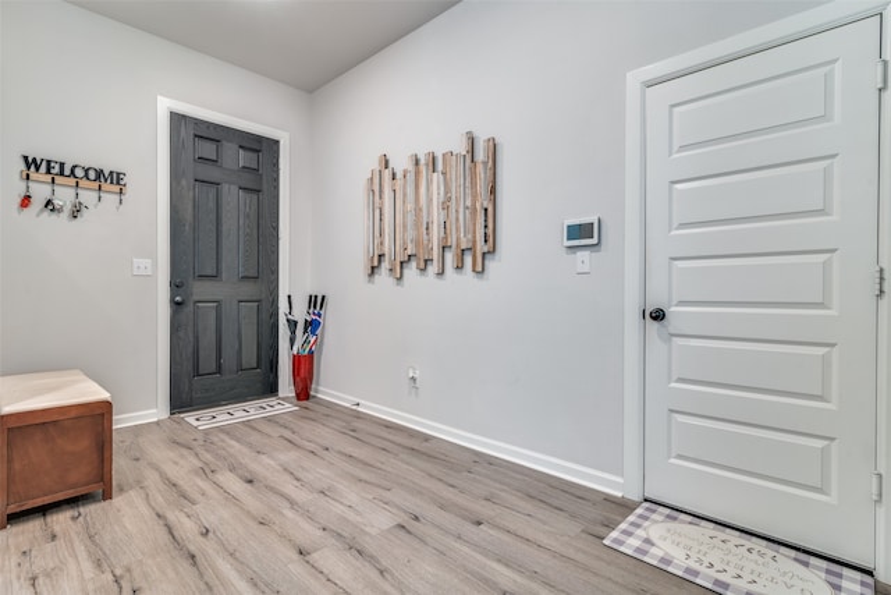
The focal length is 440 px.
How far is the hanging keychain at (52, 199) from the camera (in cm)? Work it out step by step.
Opposite edges: (54, 176), (44, 209)
Real size ≈ 22.2 cm
Size in the image = √((54 - 44)² + (209 - 176)²) = 34 px
Distance = focal length × real size / size in the image = 440 × 22.2 / 34 = 287.3 cm
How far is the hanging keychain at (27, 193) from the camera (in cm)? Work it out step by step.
Opposite edges: (29, 172), (22, 210)
Real size ≈ 23.9 cm
Size in the image = √((29 - 22)² + (210 - 172)²) = 39 px
Distance = focal length × real size / size in the image = 440 × 23.9 / 39 = 269.6 cm
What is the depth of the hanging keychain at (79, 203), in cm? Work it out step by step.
Opposite edges: (78, 179), (74, 219)
Real size ≈ 26.3 cm
Size in the image = √((78 - 74)² + (219 - 179)²) = 40 px
Distance = focal length × real size / size in the image = 440 × 26.3 / 40 = 289.3 cm
